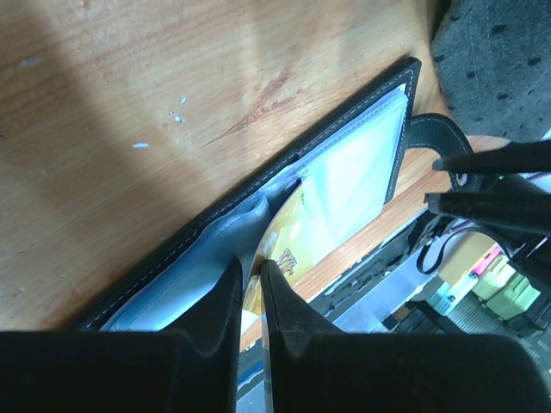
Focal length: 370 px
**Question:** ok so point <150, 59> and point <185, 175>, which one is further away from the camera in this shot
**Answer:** The more distant is point <185, 175>.

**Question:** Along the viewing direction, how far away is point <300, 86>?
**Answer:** Its depth is about 109 mm.

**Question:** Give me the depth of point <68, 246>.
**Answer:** Maybe 91 mm.

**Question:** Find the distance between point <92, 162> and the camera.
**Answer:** Approximately 79 mm.

